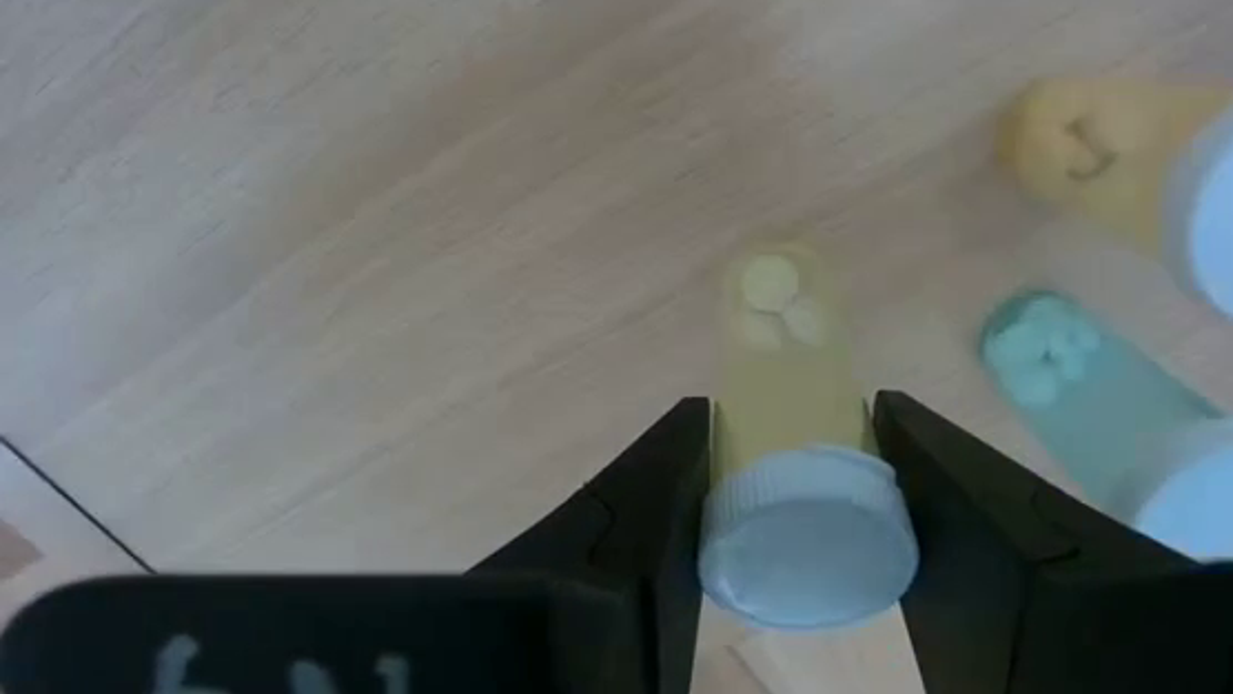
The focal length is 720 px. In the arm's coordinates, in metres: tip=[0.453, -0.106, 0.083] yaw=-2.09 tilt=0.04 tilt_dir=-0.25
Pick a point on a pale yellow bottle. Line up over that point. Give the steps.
Pale yellow bottle: at (797, 433)
Going straight down, the gripper lands at: (790, 422)
Error right in the image ≈ -0.001 m
Error up in the image ≈ 0.008 m
Image right, in the arm's axes = (cos(yaw), sin(yaw)) = (cos(-2.09), sin(-2.09)) = (-0.496, -0.868)
Image up, in the arm's axes = (-sin(yaw), cos(yaw)) = (0.868, -0.496)
Move = error right × image right + error up × image up = -0.001 × (-0.496, -0.868) + 0.008 × (0.868, -0.496) = (0.007, -0.003) m
New position = tip + move = (0.453, -0.106) + (0.007, -0.003) = (0.460, -0.109) m
Distance to move = √(0.007² + (-0.003)²) = 0.008 m
Lined up before the move (within 0.02 m)? 0.008 < 0.02, so yes
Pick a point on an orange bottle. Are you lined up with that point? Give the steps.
Orange bottle: at (1198, 174)
Going straight down, the gripper lands at: (790, 422)
Error right in the image ≈ 0.043 m
Error up in the image ≈ 0.040 m
Image right, in the arm's axes = (cos(yaw), sin(yaw)) = (cos(-2.09), sin(-2.09)) = (-0.496, -0.868)
Image up, in the arm's axes = (-sin(yaw), cos(yaw)) = (0.868, -0.496)
Move = error right × image right + error up × image up = 0.043 × (-0.496, -0.868) + 0.040 × (0.868, -0.496) = (0.013, -0.057) m
New position = tip + move = (0.453, -0.106) + (0.013, -0.057) = (0.466, -0.163) m
Distance to move = √(0.013² + (-0.057)²) = 0.058 m
Lined up (within 0.02 m)? 0.058 ≥ 0.02, so no
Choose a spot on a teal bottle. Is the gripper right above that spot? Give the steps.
Teal bottle: at (1109, 415)
Going straight down, the gripper lands at: (790, 422)
Error right in the image ≈ 0.051 m
Error up in the image ≈ -0.001 m
Image right, in the arm's axes = (cos(yaw), sin(yaw)) = (cos(-2.09), sin(-2.09)) = (-0.496, -0.868)
Image up, in the arm's axes = (-sin(yaw), cos(yaw)) = (0.868, -0.496)
Move = error right × image right + error up × image up = 0.051 × (-0.496, -0.868) + (-0.001) × (0.868, -0.496) = (-0.026, -0.044) m
New position = tip + move = (0.453, -0.106) + (-0.026, -0.044) = (0.427, -0.150) m
Distance to move = √((-0.026)² + (-0.044)²) = 0.051 m
Lined up (within 0.02 m)? 0.051 ≥ 0.02, so no
